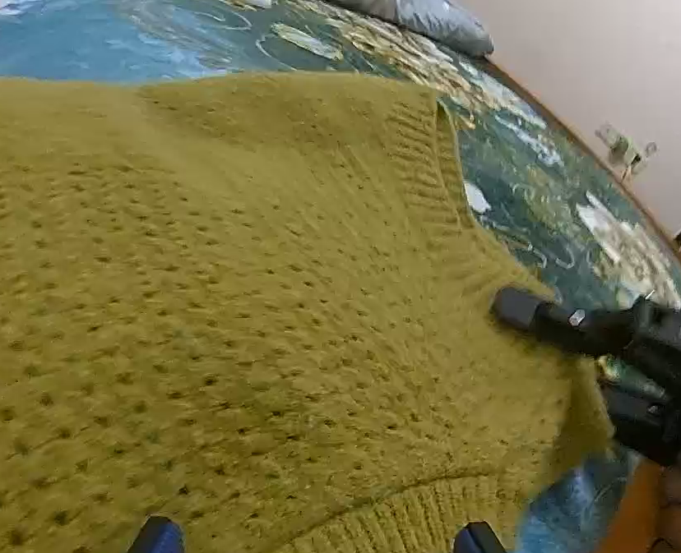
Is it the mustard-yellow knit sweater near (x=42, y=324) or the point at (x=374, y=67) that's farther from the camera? the point at (x=374, y=67)
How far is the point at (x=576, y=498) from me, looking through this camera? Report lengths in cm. 22.7cm
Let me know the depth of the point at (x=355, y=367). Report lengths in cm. 16.5cm
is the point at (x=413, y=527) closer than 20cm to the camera yep
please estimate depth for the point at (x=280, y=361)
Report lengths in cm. 14.9cm
